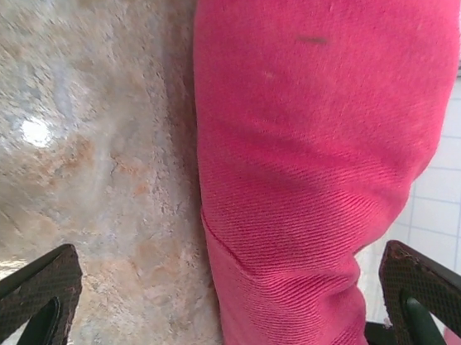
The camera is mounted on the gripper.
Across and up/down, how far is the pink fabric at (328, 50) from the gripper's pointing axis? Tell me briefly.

Move 32 millimetres right and 54 millimetres up.

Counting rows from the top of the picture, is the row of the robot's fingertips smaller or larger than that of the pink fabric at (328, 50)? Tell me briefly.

The row number is larger for the robot's fingertips.

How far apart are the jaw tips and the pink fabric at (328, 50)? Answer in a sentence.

Distance from the claw tips to the pink fabric at (328, 50) is estimated at 74 millimetres.

